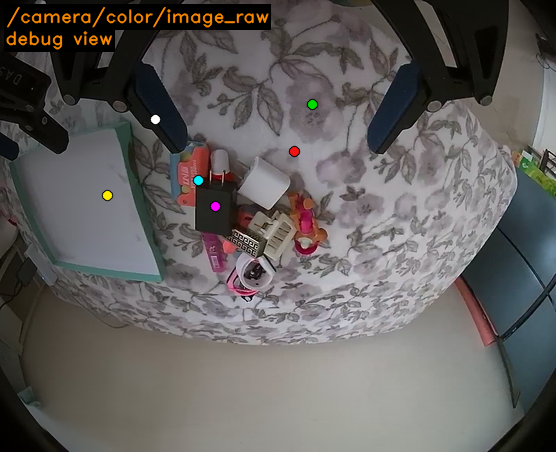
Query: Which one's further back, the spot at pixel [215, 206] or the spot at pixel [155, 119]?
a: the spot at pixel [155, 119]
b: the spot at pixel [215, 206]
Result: b
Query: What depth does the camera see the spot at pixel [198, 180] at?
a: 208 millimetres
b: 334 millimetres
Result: a
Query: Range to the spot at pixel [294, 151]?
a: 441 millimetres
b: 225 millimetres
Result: b
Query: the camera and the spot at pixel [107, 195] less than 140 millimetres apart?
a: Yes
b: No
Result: b
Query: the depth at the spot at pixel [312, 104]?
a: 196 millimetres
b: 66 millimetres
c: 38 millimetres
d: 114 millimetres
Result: a
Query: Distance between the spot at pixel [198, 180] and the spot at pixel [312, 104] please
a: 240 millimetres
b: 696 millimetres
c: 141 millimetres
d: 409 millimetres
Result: c
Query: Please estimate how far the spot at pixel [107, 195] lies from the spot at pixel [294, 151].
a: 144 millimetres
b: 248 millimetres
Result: b
